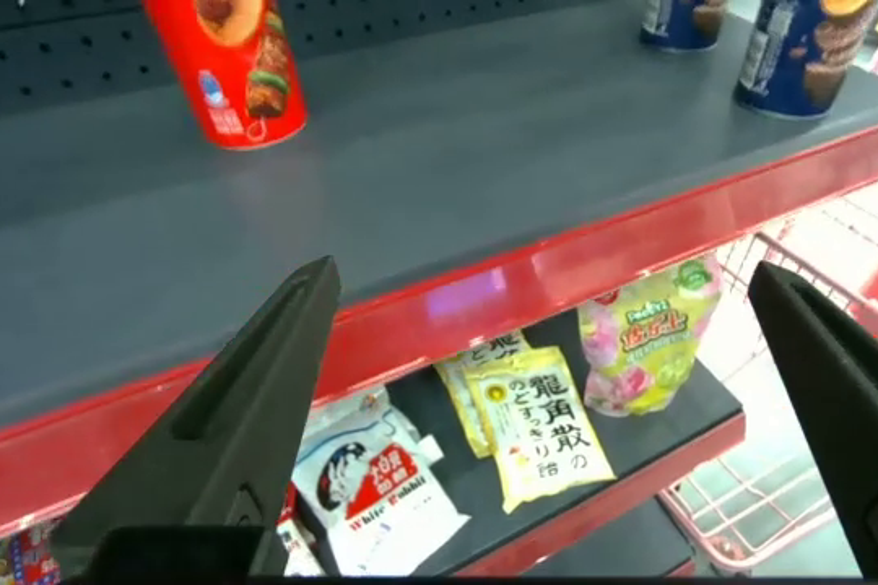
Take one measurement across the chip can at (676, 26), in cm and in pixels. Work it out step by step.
Physical size ≈ 6.0 cm
Edge pixels: (643, 26), (721, 26)
Size in pixels = 721 - 643 = 78 px
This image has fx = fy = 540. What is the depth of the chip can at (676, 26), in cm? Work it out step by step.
Distance = focal length * physical size / size in pixels = 540 * 6.0 / 78 = 41.5 cm
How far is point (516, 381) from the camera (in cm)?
67.1
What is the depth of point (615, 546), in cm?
93.6
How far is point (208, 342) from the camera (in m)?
0.22
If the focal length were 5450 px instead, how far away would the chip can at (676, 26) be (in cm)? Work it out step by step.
Distance = focal length * physical size / size in pixels = 5450 * 6.0 / 78 = 419.2 cm
